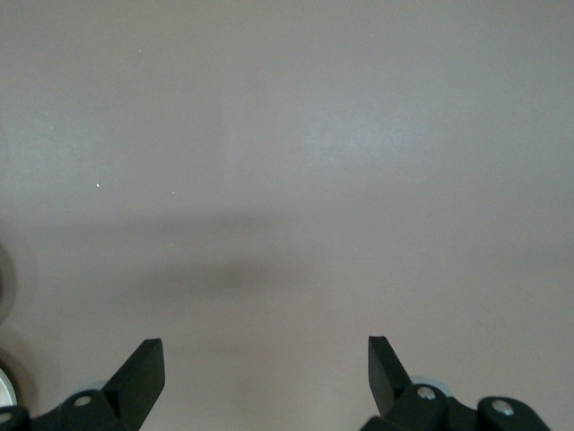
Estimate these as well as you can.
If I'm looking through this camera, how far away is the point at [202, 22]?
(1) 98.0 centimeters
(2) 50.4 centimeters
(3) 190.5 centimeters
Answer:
(2) 50.4 centimeters
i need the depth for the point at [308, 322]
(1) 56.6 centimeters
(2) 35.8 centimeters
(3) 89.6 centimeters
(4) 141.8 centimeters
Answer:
(1) 56.6 centimeters
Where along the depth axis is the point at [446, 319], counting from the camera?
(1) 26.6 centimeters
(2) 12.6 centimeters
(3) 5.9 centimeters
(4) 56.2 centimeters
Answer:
(4) 56.2 centimeters
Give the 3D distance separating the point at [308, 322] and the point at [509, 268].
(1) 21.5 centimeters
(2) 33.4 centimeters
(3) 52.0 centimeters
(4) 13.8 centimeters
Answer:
(2) 33.4 centimeters
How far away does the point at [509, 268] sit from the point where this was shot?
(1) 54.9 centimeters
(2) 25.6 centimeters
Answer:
(1) 54.9 centimeters
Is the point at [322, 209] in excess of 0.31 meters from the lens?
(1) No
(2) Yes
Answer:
(2) Yes
